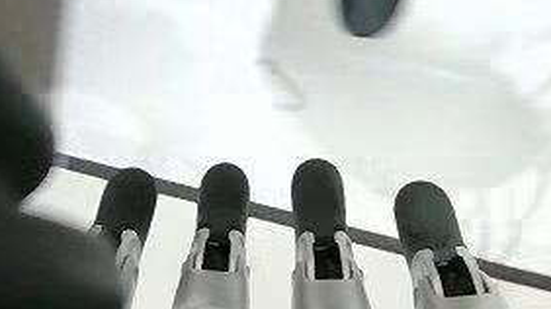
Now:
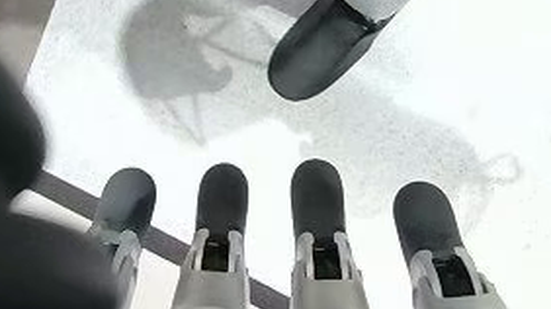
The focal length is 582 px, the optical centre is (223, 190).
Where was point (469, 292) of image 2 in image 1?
on the gripper
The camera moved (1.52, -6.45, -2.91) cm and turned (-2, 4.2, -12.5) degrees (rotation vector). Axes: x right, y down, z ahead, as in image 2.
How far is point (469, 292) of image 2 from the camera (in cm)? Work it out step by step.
In image 1: it moves with the camera, so can't triangulate
Estimated depth ~ 9.9 cm
